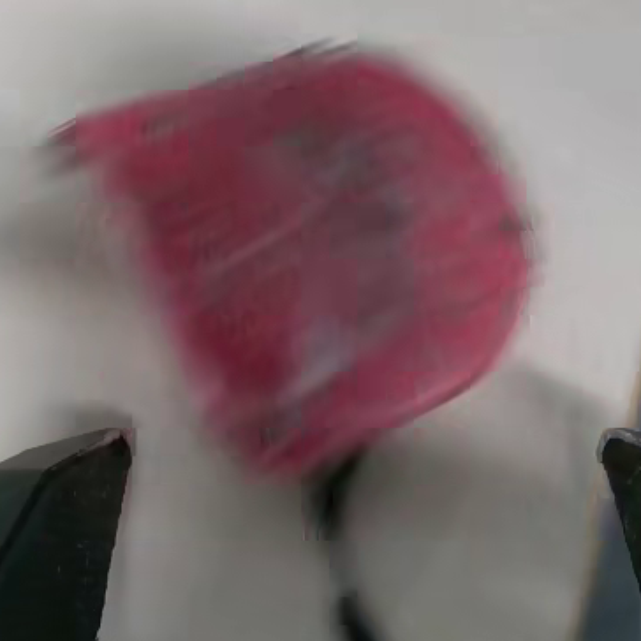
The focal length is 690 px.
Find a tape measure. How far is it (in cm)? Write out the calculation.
Position in the image: (319, 257)
Edges: (234, 75), (421, 414)
Size in the image = sqrt((421 - 234)**2 + (414 - 75)**2) = 387 px
Actual size ~ 5.5 cm
Depth = focal length * actual size / size in the image = 690 * 5.5 / 387 = 9.8 cm
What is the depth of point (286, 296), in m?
0.091
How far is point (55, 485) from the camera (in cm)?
7.5
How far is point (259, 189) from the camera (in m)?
0.094
